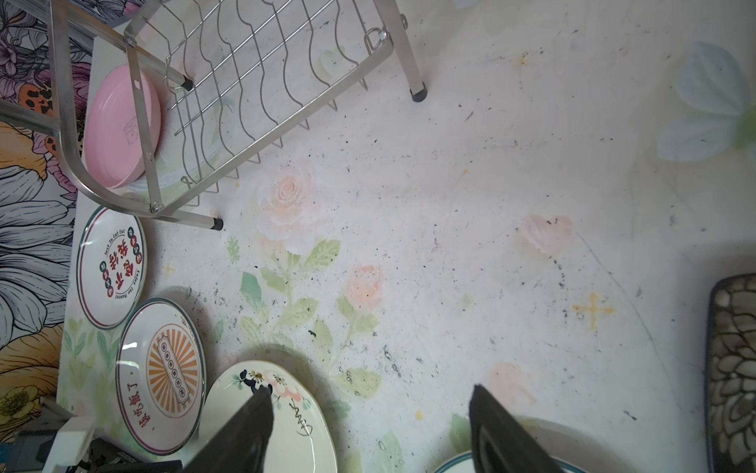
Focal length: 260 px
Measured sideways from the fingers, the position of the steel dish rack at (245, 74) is 0.171 metres to the left.
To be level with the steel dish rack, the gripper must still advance 0.376 metres.
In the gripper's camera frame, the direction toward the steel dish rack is up.
